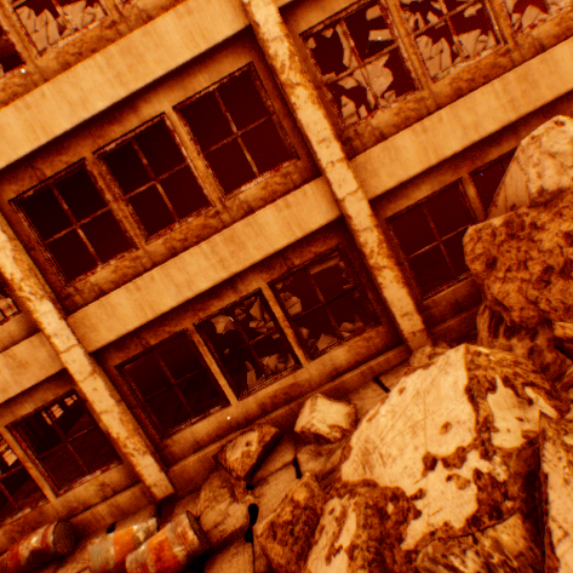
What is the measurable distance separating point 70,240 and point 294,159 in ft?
35.4

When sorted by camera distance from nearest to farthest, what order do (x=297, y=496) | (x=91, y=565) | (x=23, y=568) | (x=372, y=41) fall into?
(x=297, y=496) → (x=91, y=565) → (x=23, y=568) → (x=372, y=41)

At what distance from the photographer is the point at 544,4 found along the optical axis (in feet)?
21.1

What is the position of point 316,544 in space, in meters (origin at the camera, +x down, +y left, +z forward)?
(2.45, -0.28, 3.59)

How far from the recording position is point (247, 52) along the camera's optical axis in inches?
231

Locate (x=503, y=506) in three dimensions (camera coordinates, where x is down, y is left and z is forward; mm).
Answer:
(1471, -1427, 2638)

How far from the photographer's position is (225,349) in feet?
39.5

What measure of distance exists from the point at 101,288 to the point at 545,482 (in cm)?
586

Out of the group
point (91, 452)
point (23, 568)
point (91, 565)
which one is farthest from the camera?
point (91, 452)

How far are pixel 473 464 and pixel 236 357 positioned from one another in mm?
8133

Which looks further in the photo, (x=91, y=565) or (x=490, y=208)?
(x=490, y=208)

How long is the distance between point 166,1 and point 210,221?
3113 mm

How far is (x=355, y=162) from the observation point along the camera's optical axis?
6.14 metres

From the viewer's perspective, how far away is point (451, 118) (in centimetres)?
625

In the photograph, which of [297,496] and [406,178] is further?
[406,178]

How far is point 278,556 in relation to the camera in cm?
372

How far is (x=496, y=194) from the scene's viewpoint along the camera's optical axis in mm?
5942

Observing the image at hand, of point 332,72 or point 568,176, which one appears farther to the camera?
point 332,72

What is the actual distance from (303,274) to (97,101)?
9415mm

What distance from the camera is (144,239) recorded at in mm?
6018

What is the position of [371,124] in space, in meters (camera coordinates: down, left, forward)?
(-2.47, -1.27, 6.22)

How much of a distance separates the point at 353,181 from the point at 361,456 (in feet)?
13.0

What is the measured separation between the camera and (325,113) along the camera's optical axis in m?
5.92
